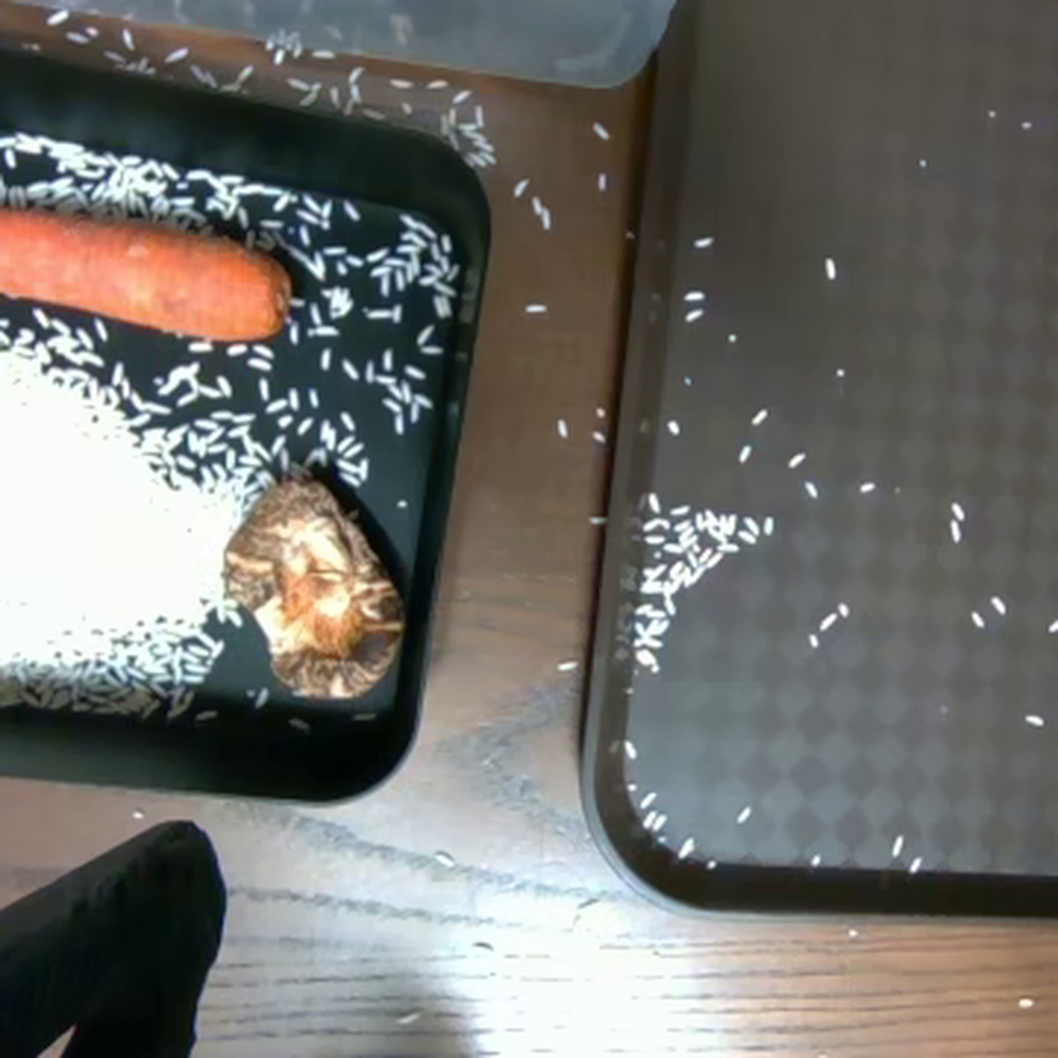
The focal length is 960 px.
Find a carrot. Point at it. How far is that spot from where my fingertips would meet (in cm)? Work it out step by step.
Where the fingertips would meet: pixel (664, 868), depth ≈ 9.5 cm
Carrot: pixel (154, 277), depth ≈ 26.1 cm
Forward = object depth - fingertip depth = 26.1 - 9.5 = 16.6 cm
Right of the fingertips ≈ -14.2 cm
Down from the fingertips ≈ -10.3 cm
Total distance = sqrt(forward^2 + right^2 + down^2) = sqrt(16.6^2 + (-14.2)^2 + (-10.3)^2) = 24.2 cm
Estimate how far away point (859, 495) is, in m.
0.326
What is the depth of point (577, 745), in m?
0.311
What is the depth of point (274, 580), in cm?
27.1
